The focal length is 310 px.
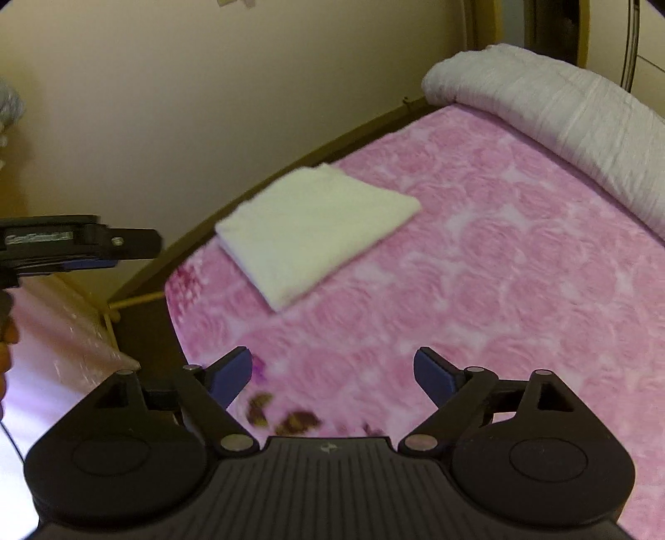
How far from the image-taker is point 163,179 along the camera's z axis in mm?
1198

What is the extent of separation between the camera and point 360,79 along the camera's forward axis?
1.419 m

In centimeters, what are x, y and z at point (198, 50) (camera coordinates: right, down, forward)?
(-52.0, -93.3, 89.8)

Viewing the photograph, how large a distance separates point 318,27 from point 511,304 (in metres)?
1.432

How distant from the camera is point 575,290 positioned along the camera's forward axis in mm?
430

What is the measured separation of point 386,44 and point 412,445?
74.27 inches

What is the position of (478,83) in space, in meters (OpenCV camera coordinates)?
(0.418, -0.559, 0.659)

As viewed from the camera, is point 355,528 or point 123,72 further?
point 123,72

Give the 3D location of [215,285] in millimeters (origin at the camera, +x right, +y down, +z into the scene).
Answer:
(-213, 4, 557)

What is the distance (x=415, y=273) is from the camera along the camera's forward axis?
511 millimetres

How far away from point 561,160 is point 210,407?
2.880 feet

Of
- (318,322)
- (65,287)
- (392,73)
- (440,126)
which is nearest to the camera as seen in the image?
(318,322)

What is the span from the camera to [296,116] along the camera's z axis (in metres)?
1.393

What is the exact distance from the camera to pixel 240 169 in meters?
1.421

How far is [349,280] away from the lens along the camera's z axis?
0.521 m

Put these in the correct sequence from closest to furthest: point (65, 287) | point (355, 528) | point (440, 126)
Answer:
1. point (355, 528)
2. point (440, 126)
3. point (65, 287)

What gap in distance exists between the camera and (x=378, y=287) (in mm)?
506

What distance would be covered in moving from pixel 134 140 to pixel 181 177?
308mm

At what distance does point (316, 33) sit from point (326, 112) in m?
0.449

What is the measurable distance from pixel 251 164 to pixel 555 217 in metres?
1.340

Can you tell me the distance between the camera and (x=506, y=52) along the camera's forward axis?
689mm

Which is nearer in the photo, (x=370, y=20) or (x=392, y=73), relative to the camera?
(x=370, y=20)
